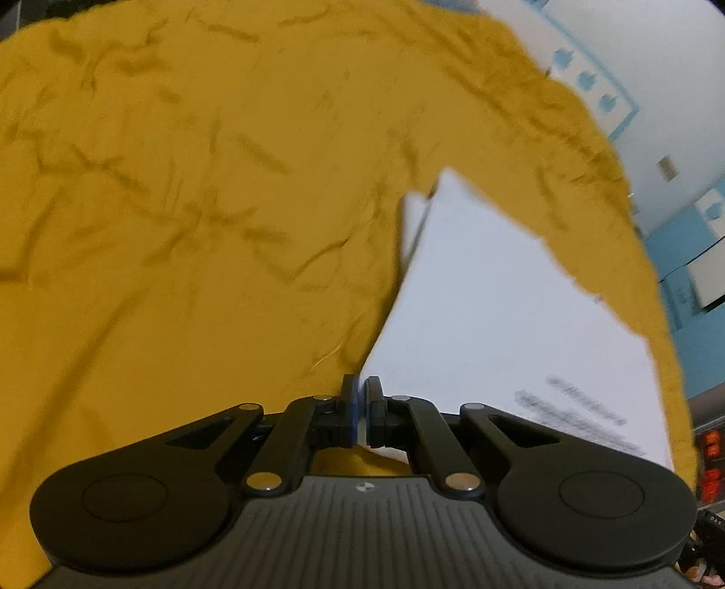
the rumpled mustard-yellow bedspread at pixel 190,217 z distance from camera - 19 centimetres
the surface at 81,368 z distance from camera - 13 centimetres
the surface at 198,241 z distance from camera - 18 centimetres
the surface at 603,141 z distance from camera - 105 centimetres
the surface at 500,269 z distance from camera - 28 centimetres
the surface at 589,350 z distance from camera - 31 centimetres
